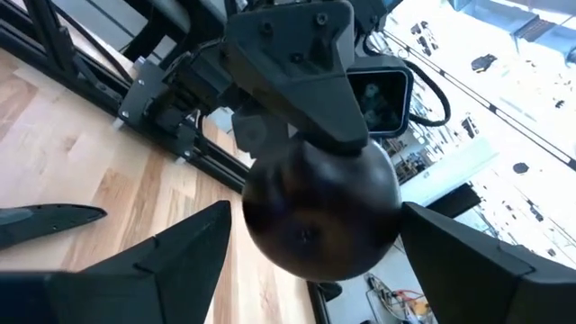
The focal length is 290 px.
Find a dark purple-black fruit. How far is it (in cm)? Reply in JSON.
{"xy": [320, 211], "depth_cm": 9.2}
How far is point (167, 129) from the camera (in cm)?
46.2
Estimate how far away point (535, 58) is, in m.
4.15
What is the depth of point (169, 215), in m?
0.40
